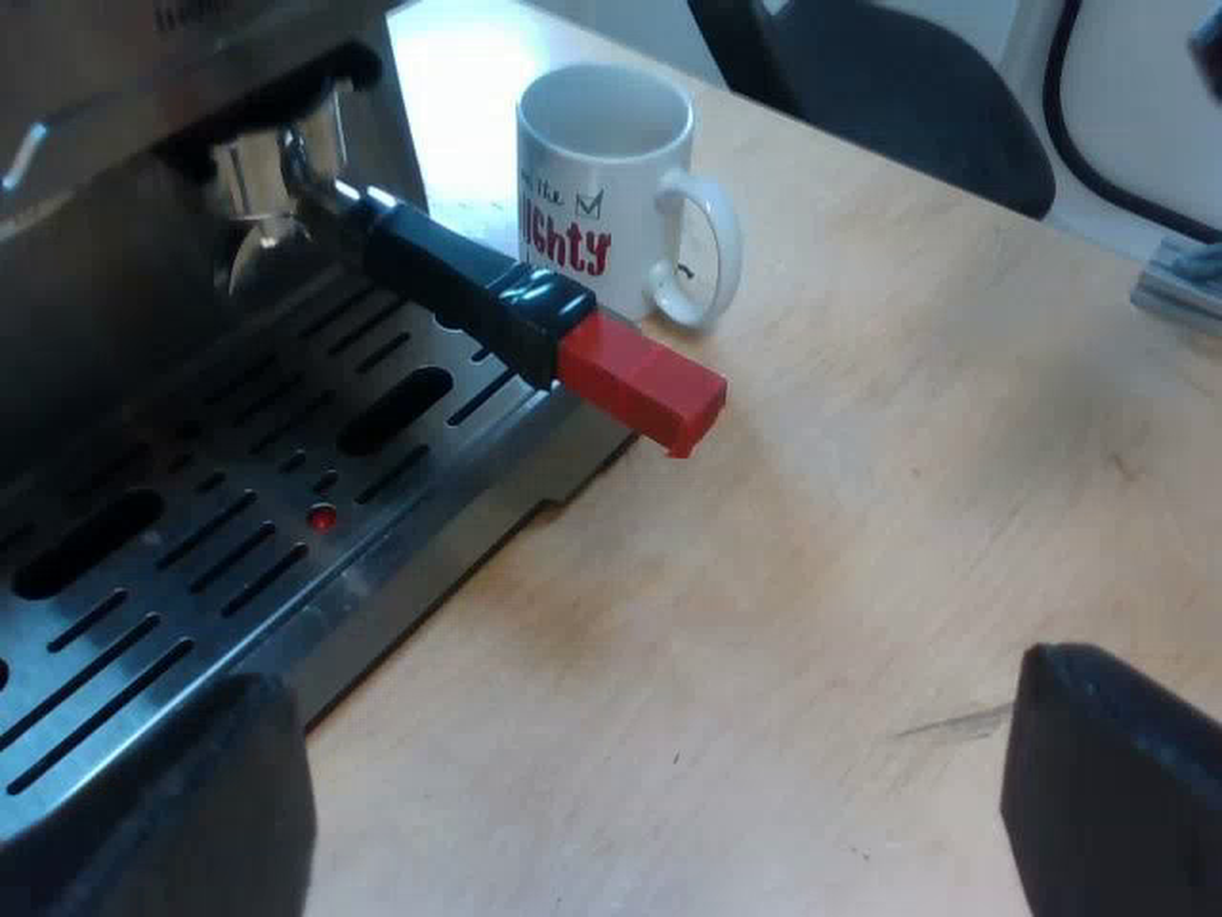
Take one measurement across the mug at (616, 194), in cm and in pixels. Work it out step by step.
Actual size ≈ 9.5 cm
Edges: (520, 194), (726, 194)
Apparent size = 726 − 520 = 206 px
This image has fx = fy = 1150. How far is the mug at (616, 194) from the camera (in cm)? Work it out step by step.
Distance from the camera = focal length × actual size ÷ apparent size = 1150 × 9.5 ÷ 206 = 53.0 cm
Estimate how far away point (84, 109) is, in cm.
23.6
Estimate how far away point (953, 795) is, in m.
0.41
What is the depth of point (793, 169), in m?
0.67
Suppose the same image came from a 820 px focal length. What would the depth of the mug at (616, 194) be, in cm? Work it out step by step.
Distance from the camera = focal length × actual size ÷ apparent size = 820 × 9.5 ÷ 206 = 37.8 cm
